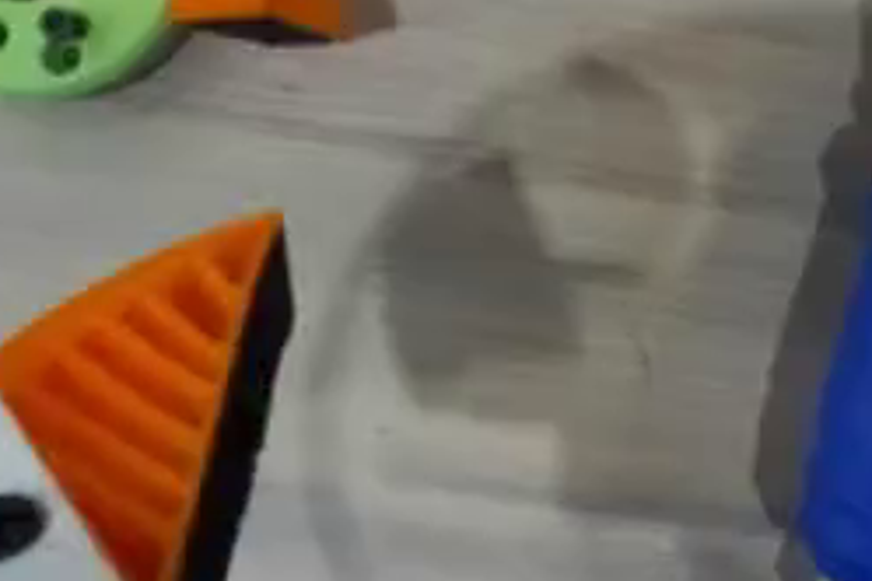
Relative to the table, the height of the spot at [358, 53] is 0.0 cm.
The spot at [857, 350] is 3.5 cm above the table.
